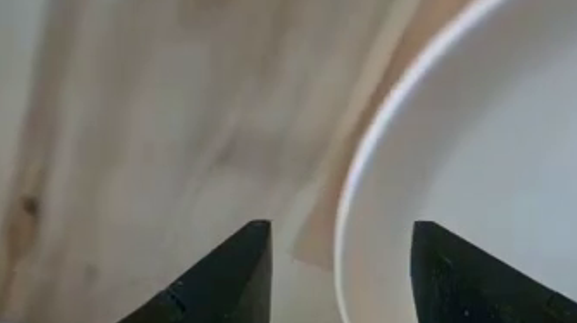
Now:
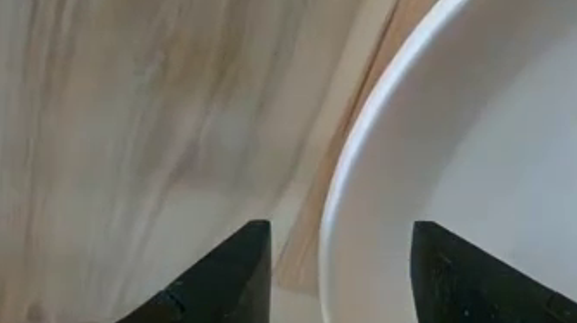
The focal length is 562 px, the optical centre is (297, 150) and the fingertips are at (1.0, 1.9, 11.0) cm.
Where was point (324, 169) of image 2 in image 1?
[343, 161]
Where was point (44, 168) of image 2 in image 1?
[110, 150]
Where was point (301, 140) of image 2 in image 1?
[327, 134]
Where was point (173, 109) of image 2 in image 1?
[221, 104]
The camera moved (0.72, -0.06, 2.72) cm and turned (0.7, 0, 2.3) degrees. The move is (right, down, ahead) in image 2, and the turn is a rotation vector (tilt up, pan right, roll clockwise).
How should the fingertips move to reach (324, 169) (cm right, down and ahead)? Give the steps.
Same point in image 1: (343, 161)
Lens distortion: small
With the camera's turn undone = (343, 161) rotated by (-0.7, 0, -2.3) degrees = (344, 166)
Shift in x = 344 - 324 = 20 px
Pixels from centre = 344 - 297 = 47 px
Depth = (focal length · move right - pixels from centre · move ahead) / shift = (562 · 0.72 - 47 · 2.72) / 20 = (404.64 - 127.84) / 20 = 276.8 / 20 = 13.8 cm
Right of the camera = (x - centre x) · depth / focal length = (324 - 297) · 13.8 / 562 = 0.7 cm
Down from the camera = (y - centre y) · depth / focal length = (169 - 150) · 13.8 / 562 = 0.5 cm
Offset = (right, down, depth) - fingertips = (0.7, 0.5, 13.8) - (1.0, 1.9, 11.0) = (-0.3, -1.4, 2.8) cm
Between the fingers? no
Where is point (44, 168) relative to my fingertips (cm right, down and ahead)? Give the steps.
Same point in image 1: (110, 150)
Lens distortion: small
With the camera's turn undone = (110, 150) rotated by (-0.7, 0, -2.3) degrees = (110, 164)
Shift in x = 110 - 44 = 66 px
Pixels from centre = 110 - 297 = -187 px
Depth = (focal length · move right - pixels from centre · move ahead) / shift = (562 · 0.72 - (-187) · 2.72) / 66 = (404.64 - (-508.64)) / 66 = 913.28 / 66 = 13.8 cm
Right of the camera = (x - centre x) · depth / focal length = (44 - 297) · 13.8 / 562 = -6.2 cm
Down from the camera = (y - centre y) · depth / focal length = (168 - 150) · 13.8 / 562 = 0.4 cm
Offset = (right, down, depth) - fingertips = (-6.2, 0.4, 13.8) - (1.0, 1.9, 11.0) = (-7.2, -1.5, 2.8) cm
Between the fingers? no
